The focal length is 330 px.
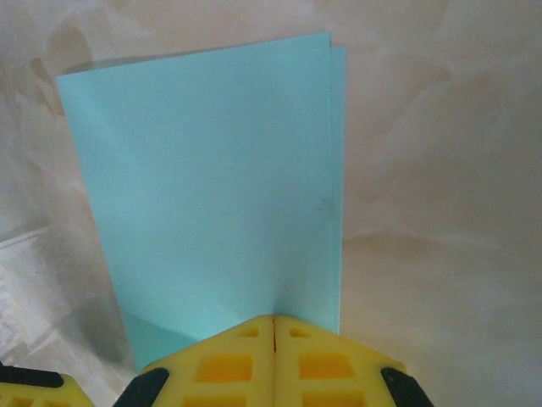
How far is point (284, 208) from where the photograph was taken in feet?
0.257

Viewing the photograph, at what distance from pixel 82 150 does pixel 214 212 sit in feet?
0.208

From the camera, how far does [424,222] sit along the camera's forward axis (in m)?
0.062

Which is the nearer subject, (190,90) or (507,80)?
(507,80)

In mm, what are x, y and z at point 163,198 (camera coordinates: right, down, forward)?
(-34, -3, 103)

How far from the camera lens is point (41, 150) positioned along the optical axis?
0.137 m

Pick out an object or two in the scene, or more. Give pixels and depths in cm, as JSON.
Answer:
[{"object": "paper", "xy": [211, 170], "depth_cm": 8.8}]

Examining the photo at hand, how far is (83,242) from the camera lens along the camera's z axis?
0.143 metres

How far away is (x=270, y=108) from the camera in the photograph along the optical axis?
0.235ft

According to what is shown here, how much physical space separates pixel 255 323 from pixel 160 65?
0.070 meters

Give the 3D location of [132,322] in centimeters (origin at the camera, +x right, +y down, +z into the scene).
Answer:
(-6.0, 5.0, 14.2)

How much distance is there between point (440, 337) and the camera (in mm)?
67

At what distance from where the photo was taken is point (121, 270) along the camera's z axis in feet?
0.435

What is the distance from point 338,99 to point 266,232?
3.7 cm

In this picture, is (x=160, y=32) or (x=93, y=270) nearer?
(x=160, y=32)

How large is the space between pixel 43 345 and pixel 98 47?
221 millimetres

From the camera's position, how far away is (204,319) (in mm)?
112
